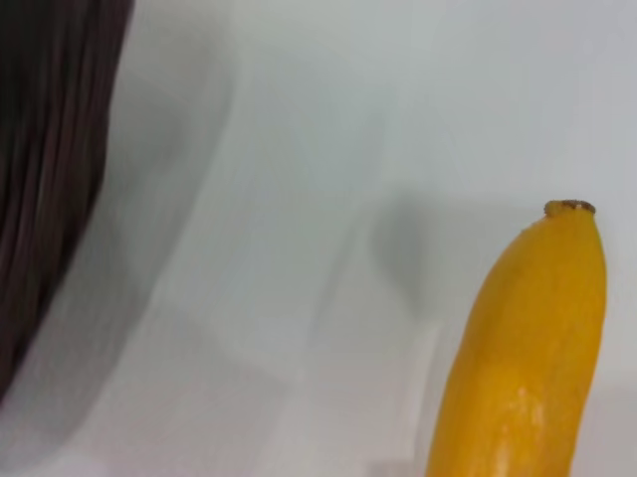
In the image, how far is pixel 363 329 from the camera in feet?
0.871

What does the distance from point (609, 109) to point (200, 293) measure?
237mm

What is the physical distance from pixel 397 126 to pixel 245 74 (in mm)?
79

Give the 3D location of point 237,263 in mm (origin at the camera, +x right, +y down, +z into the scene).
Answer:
(-39, 11, 269)

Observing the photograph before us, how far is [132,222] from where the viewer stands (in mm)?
268

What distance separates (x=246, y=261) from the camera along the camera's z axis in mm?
269

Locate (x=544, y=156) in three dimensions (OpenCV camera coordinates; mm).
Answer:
(113, -43, 312)

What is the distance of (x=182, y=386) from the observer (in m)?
0.253

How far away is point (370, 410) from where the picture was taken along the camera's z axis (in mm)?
256

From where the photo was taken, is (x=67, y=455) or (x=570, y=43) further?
(x=570, y=43)

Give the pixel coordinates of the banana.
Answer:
(528, 359)

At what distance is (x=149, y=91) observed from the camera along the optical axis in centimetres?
28.5

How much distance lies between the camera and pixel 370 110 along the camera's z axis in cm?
29.8

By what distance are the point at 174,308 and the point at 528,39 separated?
235 millimetres

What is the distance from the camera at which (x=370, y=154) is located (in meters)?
0.291

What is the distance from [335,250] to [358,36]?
0.116 meters
